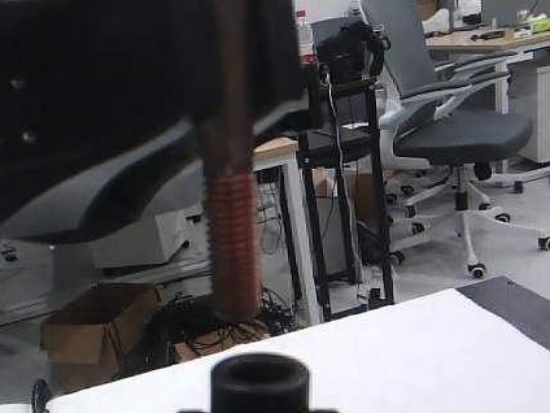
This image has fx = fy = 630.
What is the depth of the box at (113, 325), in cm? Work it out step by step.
Actual size ≈ 43.2 cm
Edges: (52, 367), (157, 296)
Size in the image = √((157 − 52)² + (367 − 296)²) = 127 px
Depth = focal length × actual size ÷ size in the image = 630 × 43.2 ÷ 127 = 214.3 cm
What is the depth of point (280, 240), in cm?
322.4
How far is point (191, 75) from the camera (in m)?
0.095
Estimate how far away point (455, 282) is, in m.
2.464
